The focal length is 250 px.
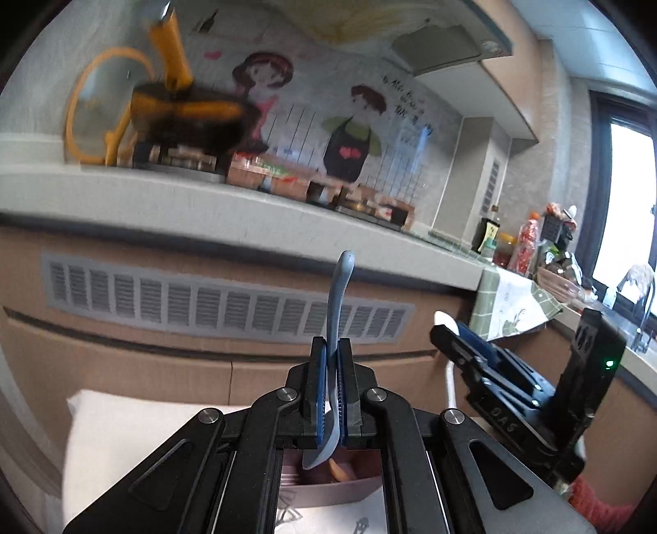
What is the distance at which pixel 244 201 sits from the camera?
23.2 cm

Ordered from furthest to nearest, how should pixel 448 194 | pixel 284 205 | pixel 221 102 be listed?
pixel 448 194, pixel 221 102, pixel 284 205

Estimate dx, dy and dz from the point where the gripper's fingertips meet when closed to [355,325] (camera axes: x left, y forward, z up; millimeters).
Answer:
(-41, 257, -40)

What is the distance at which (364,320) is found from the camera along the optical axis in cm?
39.2

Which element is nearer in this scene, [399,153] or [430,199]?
[399,153]

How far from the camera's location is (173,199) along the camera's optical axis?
0.658ft

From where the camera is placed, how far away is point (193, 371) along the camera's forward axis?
30.8 centimetres

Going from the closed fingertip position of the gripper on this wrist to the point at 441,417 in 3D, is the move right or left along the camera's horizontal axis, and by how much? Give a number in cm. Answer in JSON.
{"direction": "right", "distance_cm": 3.4}

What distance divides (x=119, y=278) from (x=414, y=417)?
31.6 cm

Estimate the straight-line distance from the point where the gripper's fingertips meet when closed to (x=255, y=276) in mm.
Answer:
190

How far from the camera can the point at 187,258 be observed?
0.252 m

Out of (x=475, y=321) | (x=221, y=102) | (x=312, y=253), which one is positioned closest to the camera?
(x=312, y=253)

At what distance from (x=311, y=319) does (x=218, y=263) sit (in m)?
0.150

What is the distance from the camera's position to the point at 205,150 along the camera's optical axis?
393 millimetres

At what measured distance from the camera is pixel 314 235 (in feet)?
0.911

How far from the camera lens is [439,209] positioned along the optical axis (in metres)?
1.091

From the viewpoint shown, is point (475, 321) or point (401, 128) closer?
point (475, 321)

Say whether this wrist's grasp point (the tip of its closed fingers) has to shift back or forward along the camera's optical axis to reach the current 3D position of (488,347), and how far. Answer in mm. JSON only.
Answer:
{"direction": "forward", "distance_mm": 56}

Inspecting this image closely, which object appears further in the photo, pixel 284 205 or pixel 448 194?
pixel 448 194

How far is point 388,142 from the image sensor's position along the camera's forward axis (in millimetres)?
876

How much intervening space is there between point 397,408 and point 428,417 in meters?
0.011

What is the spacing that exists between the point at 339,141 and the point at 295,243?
70.3 cm

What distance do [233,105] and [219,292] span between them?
31.4 centimetres

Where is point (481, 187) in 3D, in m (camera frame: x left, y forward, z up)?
(-0.664, 0.911, 0.392)

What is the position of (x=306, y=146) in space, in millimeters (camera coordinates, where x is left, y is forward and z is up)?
(77, 774, 445)

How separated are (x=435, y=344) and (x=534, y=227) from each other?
0.949 meters

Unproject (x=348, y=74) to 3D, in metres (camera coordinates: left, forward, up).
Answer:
(-0.069, 0.702, 0.741)
